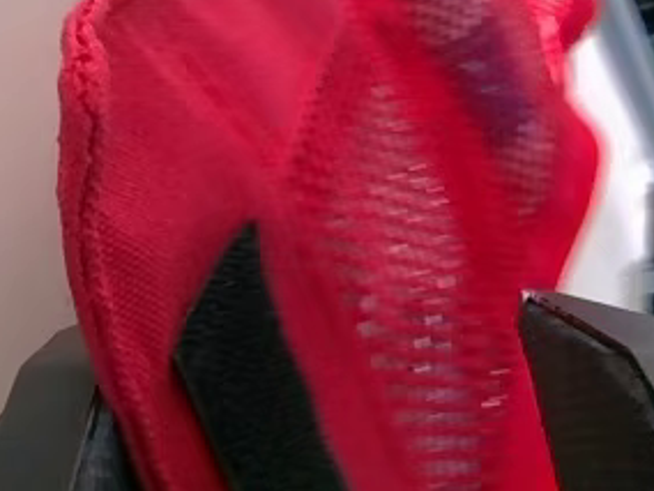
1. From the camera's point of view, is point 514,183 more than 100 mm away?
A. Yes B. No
A. Yes
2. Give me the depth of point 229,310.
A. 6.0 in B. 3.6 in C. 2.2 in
B. 3.6 in
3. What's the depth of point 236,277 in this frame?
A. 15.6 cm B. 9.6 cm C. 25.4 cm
B. 9.6 cm
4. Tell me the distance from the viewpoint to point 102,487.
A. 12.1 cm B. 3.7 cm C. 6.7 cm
C. 6.7 cm
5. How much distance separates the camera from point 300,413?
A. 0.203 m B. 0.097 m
B. 0.097 m
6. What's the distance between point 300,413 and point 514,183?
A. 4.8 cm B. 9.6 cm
B. 9.6 cm
